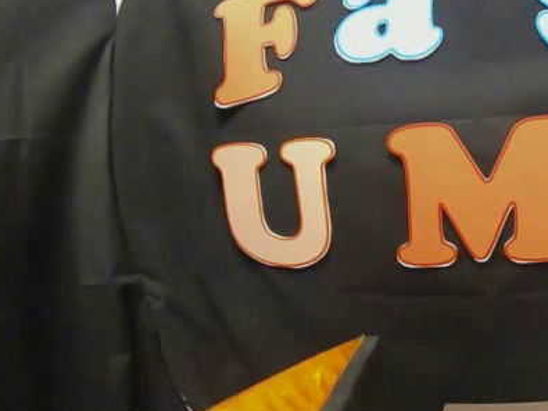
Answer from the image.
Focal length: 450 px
1. Tell me how far it is between the black cloth wall at pixel (486, 295) and the spot at pixel (201, 392). (Unit: inches) Tell me briefly.
Approximately 34.2 in.
2. how far past the black cloth wall at pixel (486, 295) is the spot at pixel (143, 367), depth-wise
(Unit: inches) Answer in a sentence.
It's 12.4 in deeper.
3. When you look at this picture and think about how far things are from the camera, which would you say is nearer, the spot at pixel (468, 264) or the spot at pixel (201, 392)? Tell me briefly.
Should be the spot at pixel (468, 264).
4. The spot at pixel (257, 75) — depth? (Unit: inches) Tell me briefly.
Around 42.7 in.
5. depth from camera for the spot at pixel (222, 56)
(Unit: inches) Tell me briefly.
Roughly 45.0 in.
6. Estimate how far from the lens the spot at pixel (541, 300) is. (Unit: inches) Answer in a sentence.
The spot at pixel (541, 300) sits about 31.0 in away.
7. how far away is the spot at pixel (133, 49) from the camera in this shot
(Unit: inches) Answer in a sentence.
I'd estimate 49.9 in.
